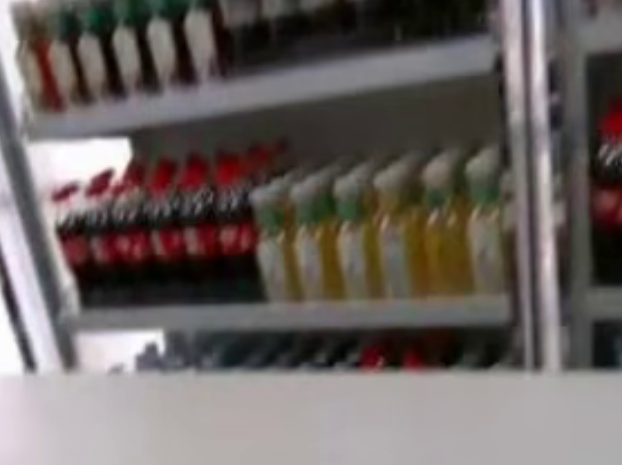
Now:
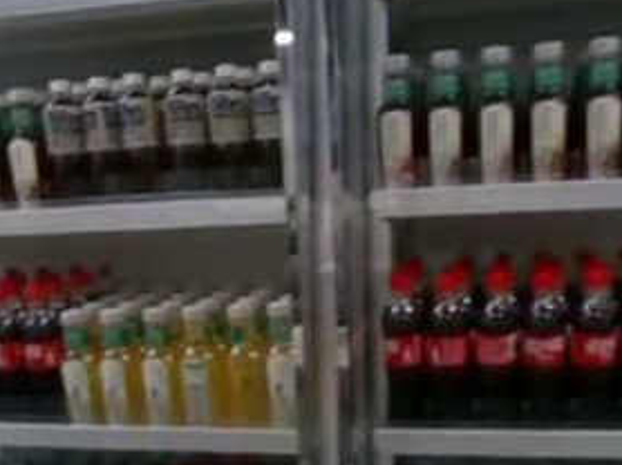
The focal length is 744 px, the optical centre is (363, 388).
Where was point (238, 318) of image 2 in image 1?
[434, 182]
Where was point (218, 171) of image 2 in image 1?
[405, 21]
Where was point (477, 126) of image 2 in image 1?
out of view
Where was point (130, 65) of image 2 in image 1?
out of view
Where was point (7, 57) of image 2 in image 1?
out of view
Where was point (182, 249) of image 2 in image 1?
[358, 114]
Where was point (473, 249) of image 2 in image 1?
out of view
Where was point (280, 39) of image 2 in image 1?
out of view
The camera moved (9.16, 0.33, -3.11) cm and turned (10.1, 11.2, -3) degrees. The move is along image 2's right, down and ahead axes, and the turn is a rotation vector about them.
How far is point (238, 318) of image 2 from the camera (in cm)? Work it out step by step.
Match in image 1: (434, 182)
Lens distortion: small
Without the rotation = (434, 182) rotated by (-10.1, -11.2, 3) degrees = (295, 318)
Shift in x = 295 − 238 = 57 px
Pixels from centre = 295 − 363 = -68 px
Depth = (focal length × move right − pixels from centre × move ahead) ÷ shift = (744 × 9.16 − (-68) × (-3.11)) ÷ 57 = (6815.04 − 211.48) ÷ 57 = 6603.56 ÷ 57 = 115.9 cm
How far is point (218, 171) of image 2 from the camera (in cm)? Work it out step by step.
Match in image 1: (405, 21)
Lens distortion: small
Without the rotation = (405, 21) rotated by (-10.1, -11.2, 3) degrees = (275, 170)
Shift in x = 275 − 218 = 57 px
Pixels from centre = 275 − 363 = -88 px
Depth = (focal length × move right − pixels from centre × move ahead) ÷ shift = (744 × 9.16 − (-88) × (-3.11)) ÷ 57 = (6815.04 − 273.68) ÷ 57 = 6541.36 ÷ 57 = 114.8 cm
